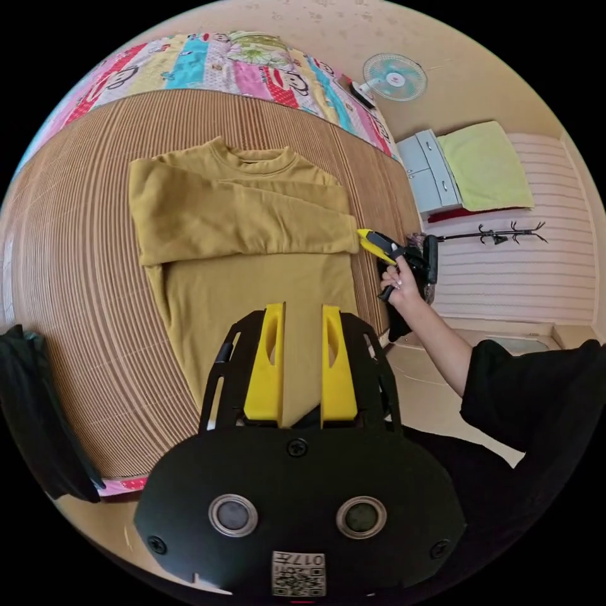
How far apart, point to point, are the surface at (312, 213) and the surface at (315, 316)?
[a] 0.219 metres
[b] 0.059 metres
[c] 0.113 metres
a

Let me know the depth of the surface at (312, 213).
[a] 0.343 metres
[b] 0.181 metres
a

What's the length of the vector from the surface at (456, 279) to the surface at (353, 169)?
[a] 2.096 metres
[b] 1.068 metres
a

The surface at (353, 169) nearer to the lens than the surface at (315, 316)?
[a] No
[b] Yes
a

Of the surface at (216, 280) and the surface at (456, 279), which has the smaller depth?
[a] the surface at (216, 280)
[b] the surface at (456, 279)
a

